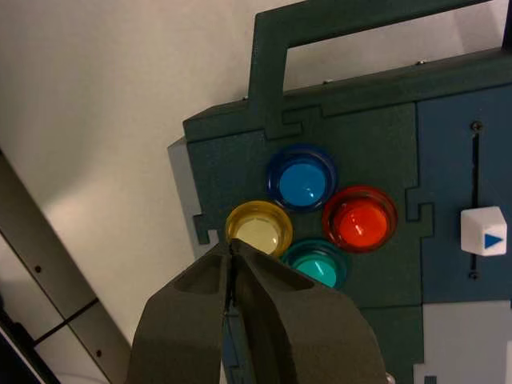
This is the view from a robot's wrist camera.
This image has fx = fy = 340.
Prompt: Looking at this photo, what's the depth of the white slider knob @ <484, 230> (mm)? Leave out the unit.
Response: 135

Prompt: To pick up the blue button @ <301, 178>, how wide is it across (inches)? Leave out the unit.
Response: 1.2

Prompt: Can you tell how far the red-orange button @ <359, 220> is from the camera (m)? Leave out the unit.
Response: 0.148

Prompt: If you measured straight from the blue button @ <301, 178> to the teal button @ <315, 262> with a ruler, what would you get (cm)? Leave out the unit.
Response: 4.2

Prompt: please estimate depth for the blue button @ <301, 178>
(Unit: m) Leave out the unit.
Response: 0.148

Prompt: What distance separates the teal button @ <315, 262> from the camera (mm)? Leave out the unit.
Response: 160

